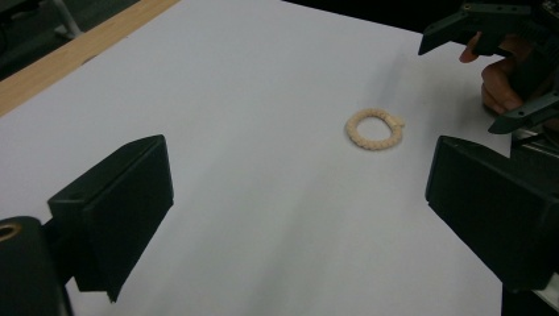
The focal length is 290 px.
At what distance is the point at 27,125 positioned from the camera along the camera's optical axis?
1.014 feet

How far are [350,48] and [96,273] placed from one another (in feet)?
1.295

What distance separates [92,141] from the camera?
294mm

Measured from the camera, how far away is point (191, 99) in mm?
331

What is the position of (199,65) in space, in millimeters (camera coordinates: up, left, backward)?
(120, 102, -370)

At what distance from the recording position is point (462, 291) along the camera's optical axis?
207 millimetres

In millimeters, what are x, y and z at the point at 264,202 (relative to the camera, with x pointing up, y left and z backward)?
(-39, 12, -251)

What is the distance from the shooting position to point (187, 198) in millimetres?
254

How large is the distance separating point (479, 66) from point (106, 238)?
439mm

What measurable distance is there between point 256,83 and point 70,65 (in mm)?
282

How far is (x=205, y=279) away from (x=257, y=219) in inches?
2.43

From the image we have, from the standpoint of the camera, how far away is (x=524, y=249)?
6.2 cm

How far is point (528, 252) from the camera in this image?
0.061 m

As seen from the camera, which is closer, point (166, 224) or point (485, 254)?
point (485, 254)

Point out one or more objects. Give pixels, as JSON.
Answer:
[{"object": "ring", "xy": [376, 142]}]

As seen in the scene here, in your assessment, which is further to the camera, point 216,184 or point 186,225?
point 216,184

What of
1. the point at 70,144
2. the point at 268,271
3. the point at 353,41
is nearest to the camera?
the point at 268,271

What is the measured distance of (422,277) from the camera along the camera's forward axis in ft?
0.698
